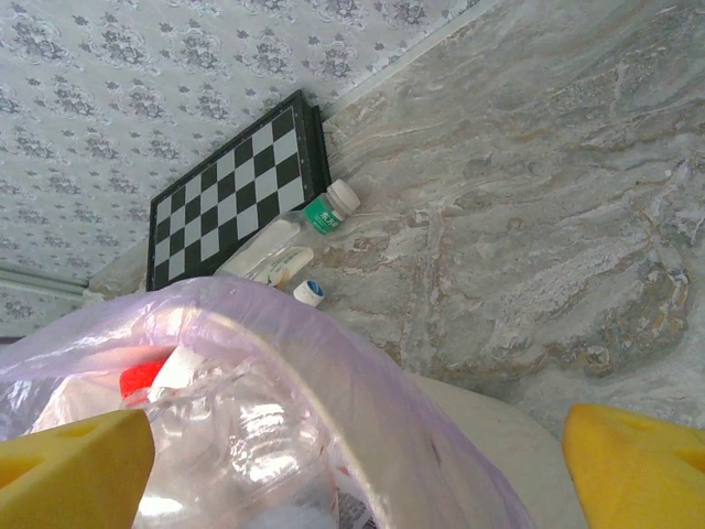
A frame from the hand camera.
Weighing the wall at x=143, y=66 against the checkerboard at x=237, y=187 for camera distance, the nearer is the wall.
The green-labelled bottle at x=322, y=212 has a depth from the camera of 49.7 centimetres.
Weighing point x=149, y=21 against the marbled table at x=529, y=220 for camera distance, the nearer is the marbled table at x=529, y=220.
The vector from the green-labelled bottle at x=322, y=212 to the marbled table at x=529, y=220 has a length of 22.3 centimetres.
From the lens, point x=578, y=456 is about 9.0 centimetres away.
